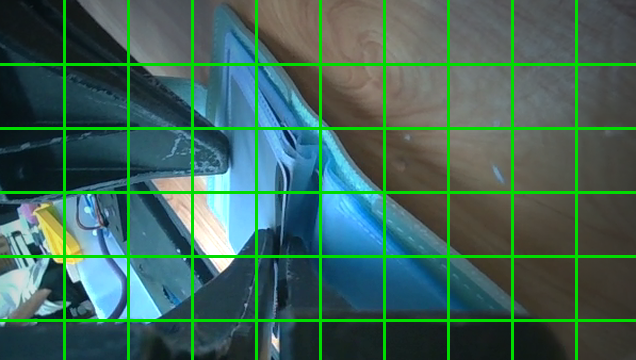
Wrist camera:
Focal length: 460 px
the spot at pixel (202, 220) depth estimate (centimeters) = 25.1
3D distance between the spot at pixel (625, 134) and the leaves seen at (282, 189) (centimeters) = 8.2
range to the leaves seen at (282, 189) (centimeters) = 13.2
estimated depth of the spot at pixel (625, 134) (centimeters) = 8.0
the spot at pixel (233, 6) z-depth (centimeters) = 15.8
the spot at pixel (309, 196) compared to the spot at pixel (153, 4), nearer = spot at pixel (309, 196)
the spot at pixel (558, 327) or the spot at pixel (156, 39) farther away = spot at pixel (156, 39)
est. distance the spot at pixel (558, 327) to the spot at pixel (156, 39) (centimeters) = 20.1
